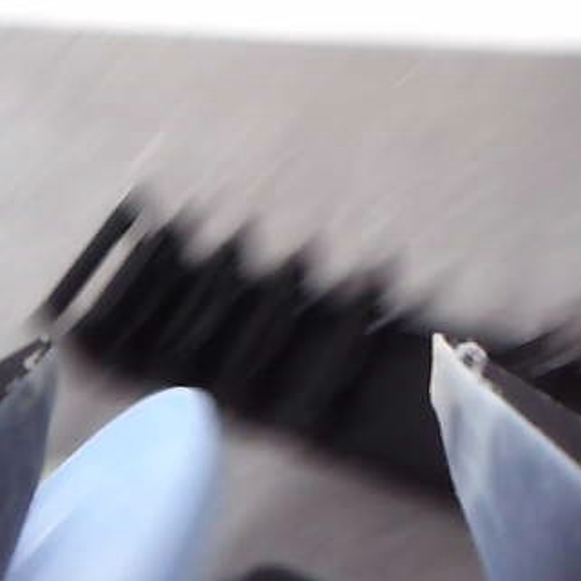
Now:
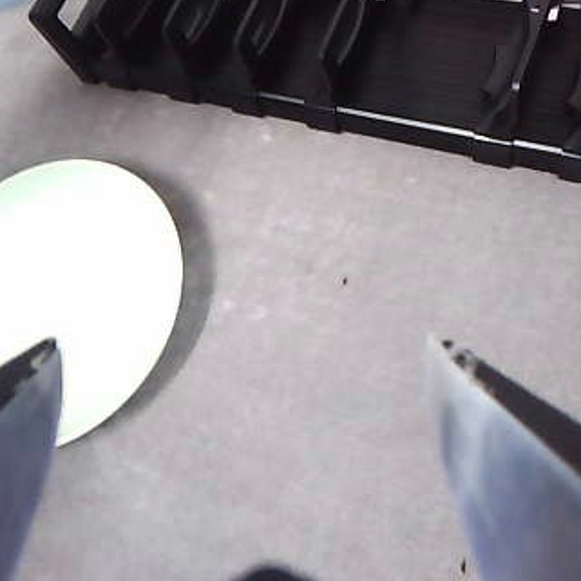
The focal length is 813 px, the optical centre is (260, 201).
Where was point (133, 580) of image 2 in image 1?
out of view
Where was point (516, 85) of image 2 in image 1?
hidden
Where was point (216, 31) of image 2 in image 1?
[210, 347]
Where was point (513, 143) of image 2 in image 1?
hidden
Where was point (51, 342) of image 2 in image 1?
on the gripper
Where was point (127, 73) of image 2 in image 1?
[117, 381]
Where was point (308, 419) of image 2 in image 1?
out of view
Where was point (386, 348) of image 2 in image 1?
out of view
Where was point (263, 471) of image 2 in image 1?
out of view
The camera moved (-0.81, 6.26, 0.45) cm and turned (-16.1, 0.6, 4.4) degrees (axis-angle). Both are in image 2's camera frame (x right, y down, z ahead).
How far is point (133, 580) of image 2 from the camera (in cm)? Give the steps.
Match in image 1: out of view, so can't triangulate
Depth by eye ≈ 45.0 cm
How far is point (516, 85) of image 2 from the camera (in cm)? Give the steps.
Match in image 1: hidden, so can't triangulate
Depth by eye ≈ 44.3 cm
